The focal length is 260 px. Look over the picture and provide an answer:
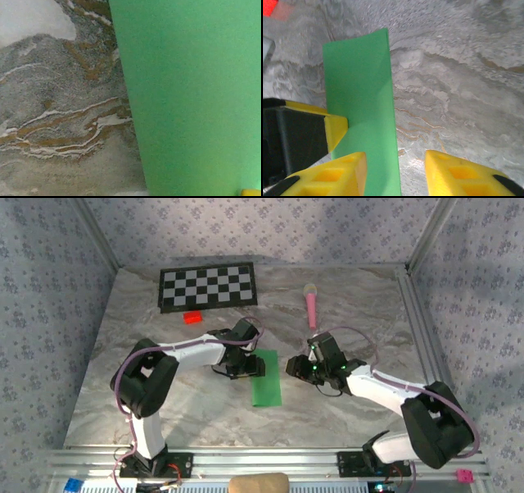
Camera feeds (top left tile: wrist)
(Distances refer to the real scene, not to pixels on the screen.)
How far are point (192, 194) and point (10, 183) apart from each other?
0.06 metres

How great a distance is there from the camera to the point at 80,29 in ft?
0.23

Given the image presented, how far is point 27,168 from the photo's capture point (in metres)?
0.08

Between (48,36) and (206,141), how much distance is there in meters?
0.06

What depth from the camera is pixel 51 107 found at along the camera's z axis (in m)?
0.08

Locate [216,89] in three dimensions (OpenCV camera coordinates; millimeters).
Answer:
(28, -3, 81)

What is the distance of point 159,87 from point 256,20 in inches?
1.47

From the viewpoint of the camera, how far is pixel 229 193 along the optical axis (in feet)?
0.30

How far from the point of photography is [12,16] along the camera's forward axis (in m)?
0.07

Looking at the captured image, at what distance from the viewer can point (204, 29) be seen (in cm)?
7.5

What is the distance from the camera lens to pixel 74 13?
0.07 meters

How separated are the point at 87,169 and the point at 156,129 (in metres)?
0.03

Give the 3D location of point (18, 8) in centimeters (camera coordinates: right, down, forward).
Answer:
(-2.7, -2.2, 6.7)

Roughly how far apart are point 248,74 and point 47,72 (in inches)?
2.45

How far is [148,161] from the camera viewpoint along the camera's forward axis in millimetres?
87

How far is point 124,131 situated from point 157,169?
18 mm

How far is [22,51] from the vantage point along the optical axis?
2.78 inches

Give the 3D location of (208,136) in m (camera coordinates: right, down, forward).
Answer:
(0.026, 0.013, 0.085)
